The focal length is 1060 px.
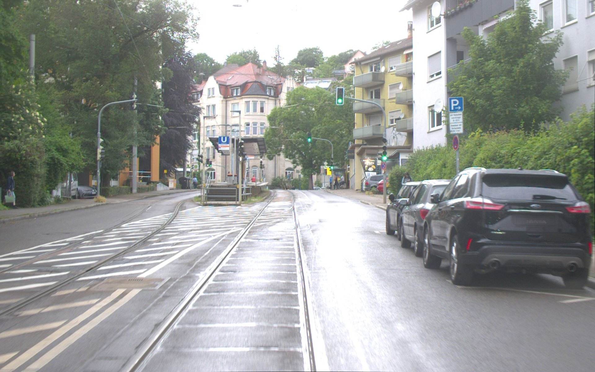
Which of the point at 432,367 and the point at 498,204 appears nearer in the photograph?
the point at 432,367

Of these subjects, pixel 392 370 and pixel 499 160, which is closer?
pixel 392 370

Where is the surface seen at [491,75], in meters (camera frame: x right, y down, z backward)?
(8.03, -4.33, -43.49)

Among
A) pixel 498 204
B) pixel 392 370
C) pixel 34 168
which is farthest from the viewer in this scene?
pixel 34 168

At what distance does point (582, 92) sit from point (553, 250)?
1183 inches

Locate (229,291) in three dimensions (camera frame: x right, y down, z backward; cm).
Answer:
(-87, 144, -1403)

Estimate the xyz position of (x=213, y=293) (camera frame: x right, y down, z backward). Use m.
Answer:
(-1.08, 1.46, -14.04)

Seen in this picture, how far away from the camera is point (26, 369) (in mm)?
8523

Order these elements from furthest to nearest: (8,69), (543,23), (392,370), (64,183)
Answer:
1. (64,183)
2. (543,23)
3. (8,69)
4. (392,370)

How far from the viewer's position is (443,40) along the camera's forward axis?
5734cm

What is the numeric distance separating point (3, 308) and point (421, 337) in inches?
204

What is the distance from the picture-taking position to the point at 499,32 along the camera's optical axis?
51.2 metres

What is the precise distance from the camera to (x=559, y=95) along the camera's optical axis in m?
41.4

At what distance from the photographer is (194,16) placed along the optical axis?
7397 centimetres

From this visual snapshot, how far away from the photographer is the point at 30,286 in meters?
14.5

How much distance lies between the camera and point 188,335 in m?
10.3

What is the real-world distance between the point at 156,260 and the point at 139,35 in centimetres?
5724

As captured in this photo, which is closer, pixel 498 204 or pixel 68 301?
pixel 68 301

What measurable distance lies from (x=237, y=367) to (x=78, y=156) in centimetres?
4760

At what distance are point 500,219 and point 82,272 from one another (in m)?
6.68

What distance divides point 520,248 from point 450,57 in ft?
141

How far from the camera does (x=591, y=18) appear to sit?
4235 centimetres

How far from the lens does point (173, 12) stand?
73340 millimetres
